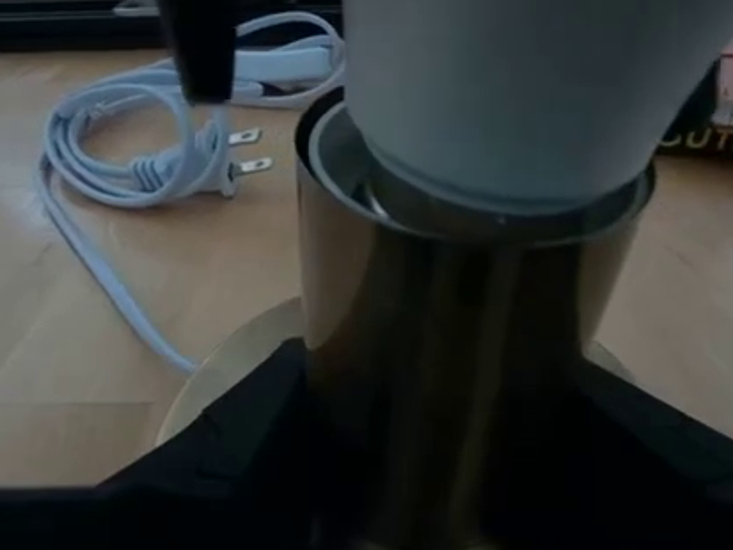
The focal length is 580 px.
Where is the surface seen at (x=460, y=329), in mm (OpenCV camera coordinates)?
(11, 6, 68)

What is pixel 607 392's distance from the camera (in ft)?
0.267

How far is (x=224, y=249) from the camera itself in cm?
19.7

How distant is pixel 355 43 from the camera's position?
5.9 cm

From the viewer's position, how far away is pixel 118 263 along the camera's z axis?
18.9cm

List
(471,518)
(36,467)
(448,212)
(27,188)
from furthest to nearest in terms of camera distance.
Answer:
(27,188)
(36,467)
(471,518)
(448,212)

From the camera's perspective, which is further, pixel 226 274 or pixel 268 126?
pixel 268 126

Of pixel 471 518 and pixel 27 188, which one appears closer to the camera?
pixel 471 518

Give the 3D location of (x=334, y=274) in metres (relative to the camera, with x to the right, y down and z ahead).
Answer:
(-0.004, 0.000, 0.071)

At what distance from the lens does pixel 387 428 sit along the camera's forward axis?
0.080 metres

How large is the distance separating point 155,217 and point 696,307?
18.6 cm

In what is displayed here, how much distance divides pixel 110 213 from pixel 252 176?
56mm

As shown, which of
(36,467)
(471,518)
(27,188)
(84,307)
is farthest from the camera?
(27,188)

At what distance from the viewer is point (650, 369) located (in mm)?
154

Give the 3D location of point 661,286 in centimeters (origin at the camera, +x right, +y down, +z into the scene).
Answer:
(9.4, 0.4, 18.3)

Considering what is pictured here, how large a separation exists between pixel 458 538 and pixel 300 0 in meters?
0.358

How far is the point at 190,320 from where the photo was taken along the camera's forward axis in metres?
0.169

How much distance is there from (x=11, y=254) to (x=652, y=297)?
21.1 centimetres

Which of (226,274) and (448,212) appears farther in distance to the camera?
(226,274)

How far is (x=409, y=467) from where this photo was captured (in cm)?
8.3

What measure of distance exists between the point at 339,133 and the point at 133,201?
0.531ft

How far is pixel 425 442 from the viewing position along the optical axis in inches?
3.13

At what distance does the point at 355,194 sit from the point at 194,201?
168 millimetres
